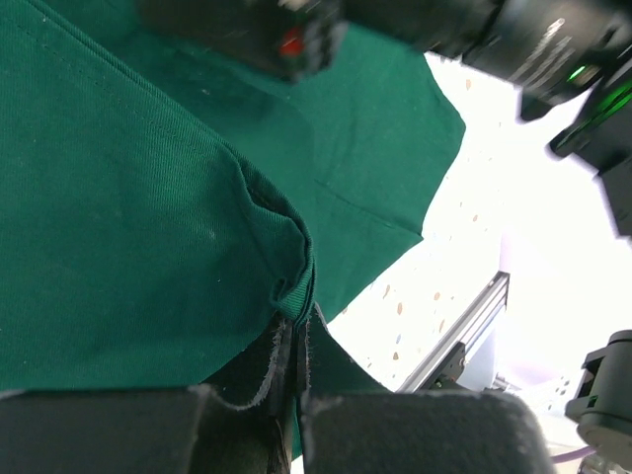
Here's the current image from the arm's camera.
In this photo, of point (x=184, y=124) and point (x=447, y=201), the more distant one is point (x=447, y=201).
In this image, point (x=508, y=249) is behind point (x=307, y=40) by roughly 567 mm.
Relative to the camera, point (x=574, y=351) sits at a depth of 730 mm.
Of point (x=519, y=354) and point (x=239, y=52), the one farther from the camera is point (x=519, y=354).
